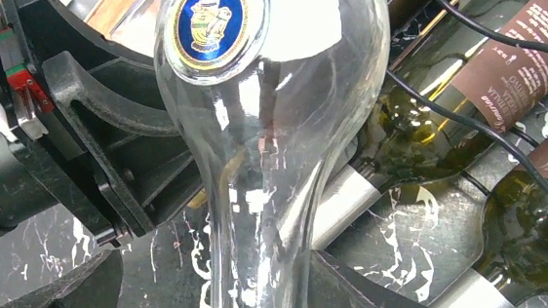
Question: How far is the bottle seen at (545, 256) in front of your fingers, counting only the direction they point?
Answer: 3 centimeters or so.

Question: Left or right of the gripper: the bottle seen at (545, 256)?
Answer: Right, I think.

